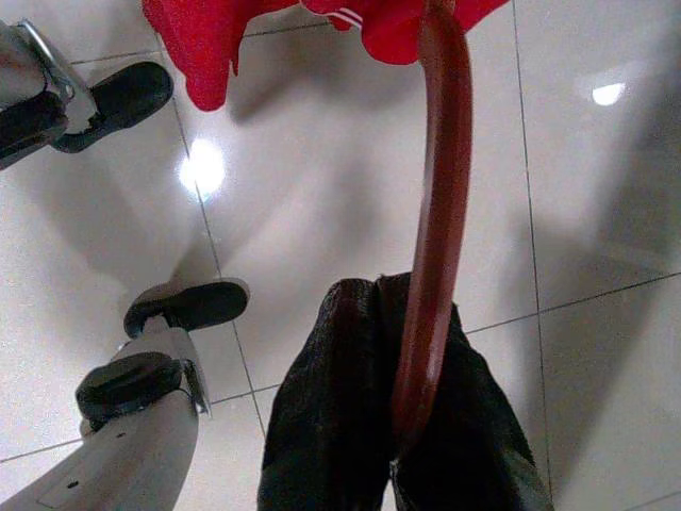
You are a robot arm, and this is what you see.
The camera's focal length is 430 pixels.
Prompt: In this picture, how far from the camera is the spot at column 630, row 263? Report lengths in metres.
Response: Approximately 0.839 m

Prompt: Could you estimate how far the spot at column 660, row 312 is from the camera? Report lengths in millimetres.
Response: Approximately 865 mm

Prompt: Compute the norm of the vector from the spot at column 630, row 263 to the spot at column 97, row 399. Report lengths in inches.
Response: Approximately 36.3 in

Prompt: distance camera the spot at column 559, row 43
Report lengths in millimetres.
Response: Approximately 710 mm

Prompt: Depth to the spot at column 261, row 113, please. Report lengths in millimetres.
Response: Approximately 618 mm

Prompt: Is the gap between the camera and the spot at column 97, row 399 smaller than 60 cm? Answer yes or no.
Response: Yes

